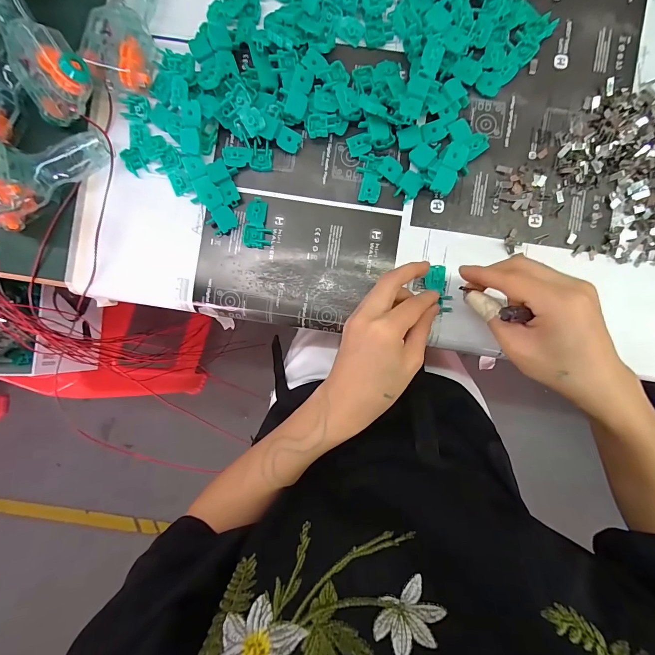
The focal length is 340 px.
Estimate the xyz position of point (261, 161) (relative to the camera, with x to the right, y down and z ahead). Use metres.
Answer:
(-0.061, -0.153, 0.314)

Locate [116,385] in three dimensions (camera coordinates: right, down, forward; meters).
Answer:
(-0.393, 0.107, 0.631)

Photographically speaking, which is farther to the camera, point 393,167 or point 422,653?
point 393,167

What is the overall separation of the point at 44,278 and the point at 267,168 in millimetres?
235

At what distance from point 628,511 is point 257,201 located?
425 millimetres

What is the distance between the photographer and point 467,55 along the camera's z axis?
31.2 cm

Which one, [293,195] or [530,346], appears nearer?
[530,346]

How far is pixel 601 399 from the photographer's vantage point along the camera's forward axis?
9.19 inches

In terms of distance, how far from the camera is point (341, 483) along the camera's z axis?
0.996 ft

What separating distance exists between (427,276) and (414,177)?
91 millimetres

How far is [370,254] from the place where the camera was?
31.5 cm

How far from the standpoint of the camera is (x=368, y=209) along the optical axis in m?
0.316

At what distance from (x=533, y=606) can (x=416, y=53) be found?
41.2 centimetres

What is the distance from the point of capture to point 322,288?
31.7 cm

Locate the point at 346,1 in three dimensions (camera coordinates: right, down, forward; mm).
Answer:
(17, -290, 304)

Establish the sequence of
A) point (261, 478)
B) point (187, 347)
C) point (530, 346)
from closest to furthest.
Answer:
point (530, 346) → point (261, 478) → point (187, 347)

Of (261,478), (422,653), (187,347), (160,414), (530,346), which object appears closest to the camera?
(422,653)

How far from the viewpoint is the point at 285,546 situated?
0.746ft

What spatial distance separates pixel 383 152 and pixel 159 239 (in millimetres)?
241

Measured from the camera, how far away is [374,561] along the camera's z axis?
22.1 cm

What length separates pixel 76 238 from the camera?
1.049 ft

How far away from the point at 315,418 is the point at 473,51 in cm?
35.7

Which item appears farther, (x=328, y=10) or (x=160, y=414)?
(x=160, y=414)
